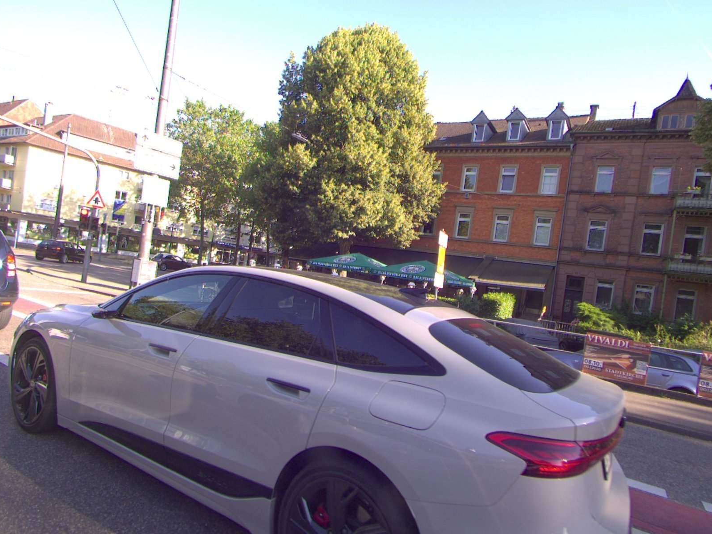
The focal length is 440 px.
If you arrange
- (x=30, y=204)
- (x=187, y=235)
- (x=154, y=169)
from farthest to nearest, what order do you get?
(x=187, y=235) → (x=30, y=204) → (x=154, y=169)

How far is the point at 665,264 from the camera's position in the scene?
26440mm

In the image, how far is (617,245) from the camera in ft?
90.9

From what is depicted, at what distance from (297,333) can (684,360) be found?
1036 cm

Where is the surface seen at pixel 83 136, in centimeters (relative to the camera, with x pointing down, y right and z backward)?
(-1578, -3430, -5610)

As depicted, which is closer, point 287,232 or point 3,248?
point 3,248

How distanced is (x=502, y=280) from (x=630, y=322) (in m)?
7.90

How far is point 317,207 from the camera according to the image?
84.9 feet

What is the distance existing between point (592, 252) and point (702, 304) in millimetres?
6457

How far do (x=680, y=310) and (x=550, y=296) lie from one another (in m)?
7.31

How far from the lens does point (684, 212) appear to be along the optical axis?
26038mm

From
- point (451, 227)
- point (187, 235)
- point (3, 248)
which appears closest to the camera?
point (3, 248)

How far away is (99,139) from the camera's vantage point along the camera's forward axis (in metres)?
59.0

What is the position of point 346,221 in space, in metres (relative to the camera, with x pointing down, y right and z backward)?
(-2.53, -0.56, -25.59)

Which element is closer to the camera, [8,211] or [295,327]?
[295,327]

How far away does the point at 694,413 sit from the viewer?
742cm

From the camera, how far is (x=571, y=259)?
95.0 feet

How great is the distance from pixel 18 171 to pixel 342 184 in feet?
157

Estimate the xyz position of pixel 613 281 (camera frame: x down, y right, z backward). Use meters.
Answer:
(0.88, 16.42, -27.81)

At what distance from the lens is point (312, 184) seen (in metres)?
26.8

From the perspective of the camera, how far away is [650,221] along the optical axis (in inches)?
1063

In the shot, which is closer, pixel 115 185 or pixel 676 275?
pixel 676 275

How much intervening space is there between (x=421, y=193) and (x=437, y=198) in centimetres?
218
